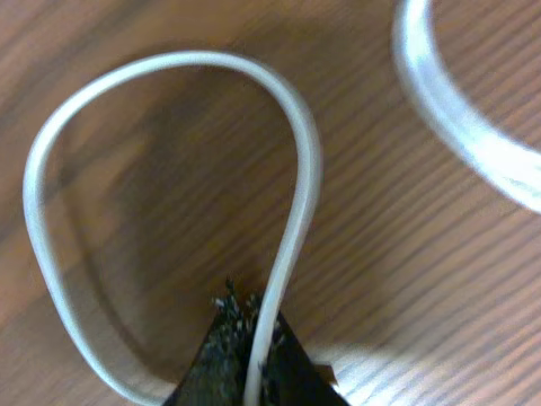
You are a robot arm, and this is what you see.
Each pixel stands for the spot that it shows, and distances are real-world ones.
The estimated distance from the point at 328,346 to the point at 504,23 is 4 inches.
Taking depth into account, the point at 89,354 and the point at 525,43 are 6 inches apart.
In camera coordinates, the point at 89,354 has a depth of 4 inches.
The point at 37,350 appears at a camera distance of 4 inches.
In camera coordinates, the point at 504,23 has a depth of 4 inches.
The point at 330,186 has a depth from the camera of 4 inches.
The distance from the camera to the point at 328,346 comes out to 4 inches.
